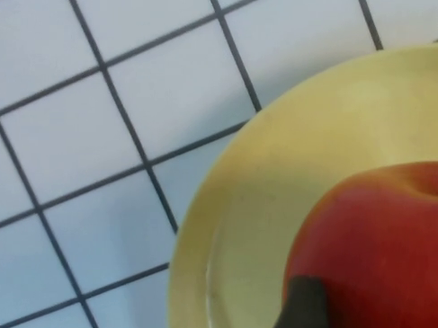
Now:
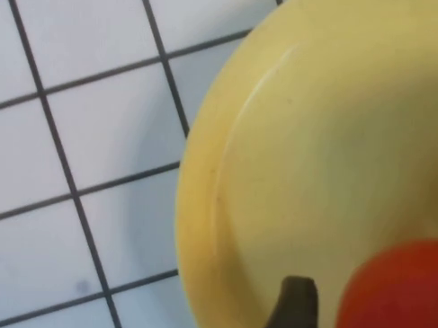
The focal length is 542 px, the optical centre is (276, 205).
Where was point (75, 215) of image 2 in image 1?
[84, 315]
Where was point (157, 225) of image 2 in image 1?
[159, 320]
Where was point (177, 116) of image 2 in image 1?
[166, 219]
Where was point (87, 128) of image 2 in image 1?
[84, 236]
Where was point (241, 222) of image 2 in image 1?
[237, 316]
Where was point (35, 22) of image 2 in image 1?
[23, 140]
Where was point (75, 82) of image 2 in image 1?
[68, 194]
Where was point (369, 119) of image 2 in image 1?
hidden
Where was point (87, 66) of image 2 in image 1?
[77, 178]
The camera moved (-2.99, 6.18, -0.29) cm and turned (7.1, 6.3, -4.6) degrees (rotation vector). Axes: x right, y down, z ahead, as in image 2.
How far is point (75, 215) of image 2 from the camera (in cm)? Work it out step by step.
Match in image 1: (84, 315)
Lens distortion: small
Corrected for the turn = (84, 315) rotated by (-7.1, -6.3, 4.6) degrees = (-6, 375)
Shift in y = 375 - 215 = 160 px
Pixels from centre = 375 - 205 = 170 px
Depth = (focal length * move down - pixels from centre * move ahead) / shift = (542 * 6.18 - 170 * (-0.29)) / 160 = (3349.56 - (-49.3)) / 160 = 3398.86 / 160 = 21.2 cm
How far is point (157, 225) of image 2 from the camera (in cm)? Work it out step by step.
Match in image 1: (159, 320)
Lens distortion: small
Corrected for the turn = (159, 320) rotated by (-7.1, -6.3, 4.6) degrees = (77, 384)
Shift in y = 384 - 225 = 159 px
Pixels from centre = 384 - 205 = 179 px
Depth = (focal length * move down - pixels from centre * move ahead) / shift = (542 * 6.18 - 179 * (-0.29)) / 159 = (3349.56 - (-51.91)) / 159 = 3401.47 / 159 = 21.4 cm
